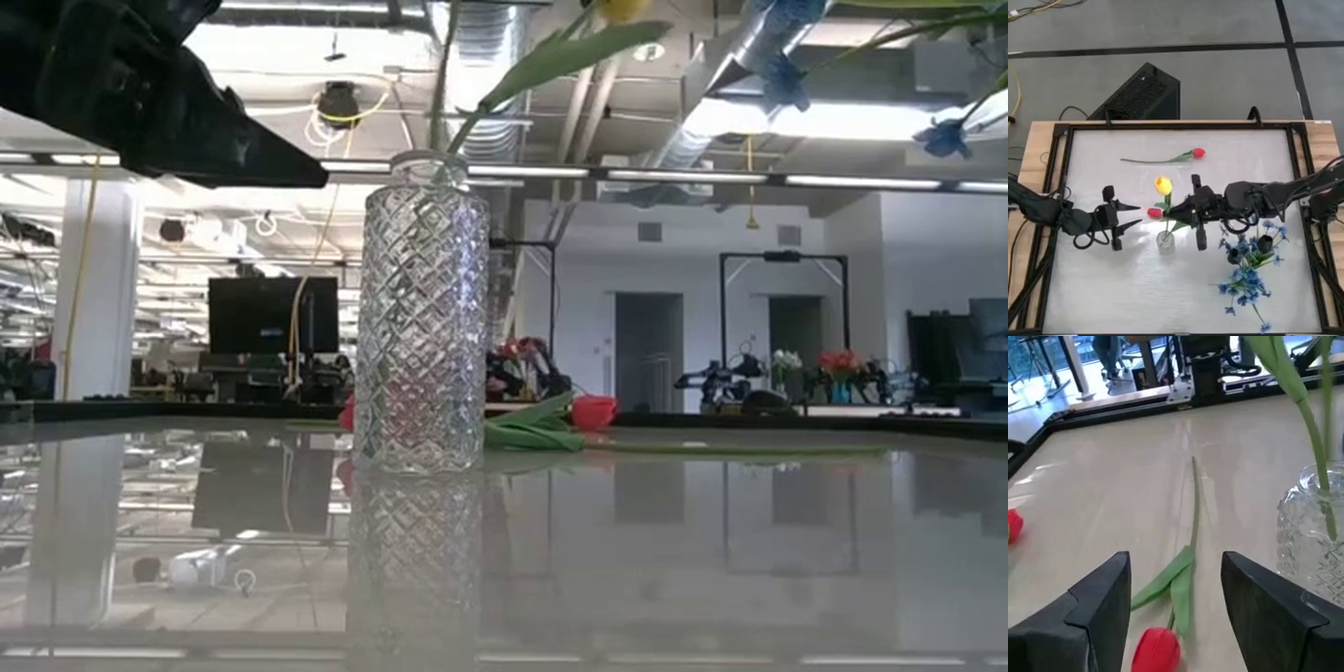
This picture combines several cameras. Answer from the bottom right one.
The along-axis distance from the fingertips to the red tulip located at (x=1154, y=652) works out to 8 centimeters.
Lining the jaws up with the red tulip located at (x=1154, y=652) requires a translation of 1 centimeter left and 11 centimeters down.
